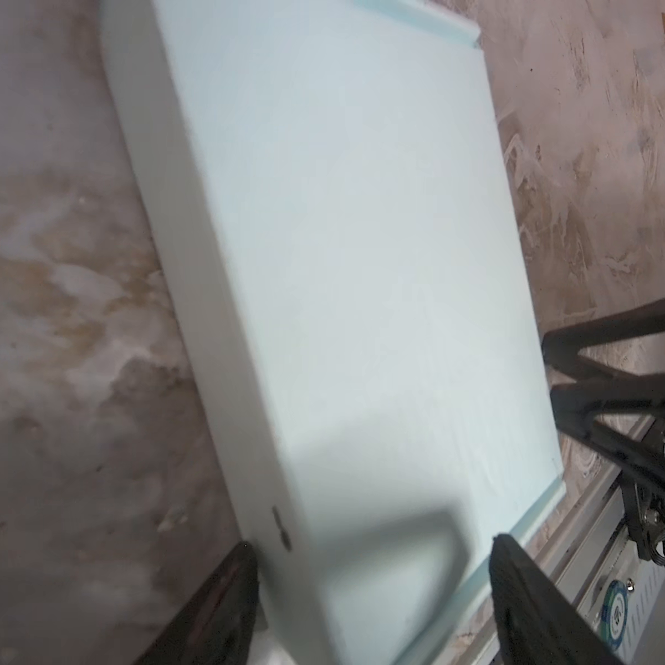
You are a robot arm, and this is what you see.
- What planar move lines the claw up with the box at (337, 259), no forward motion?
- Left 0.007 m, up 0.067 m
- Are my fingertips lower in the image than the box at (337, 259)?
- Yes
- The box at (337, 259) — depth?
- Approximately 0.083 m
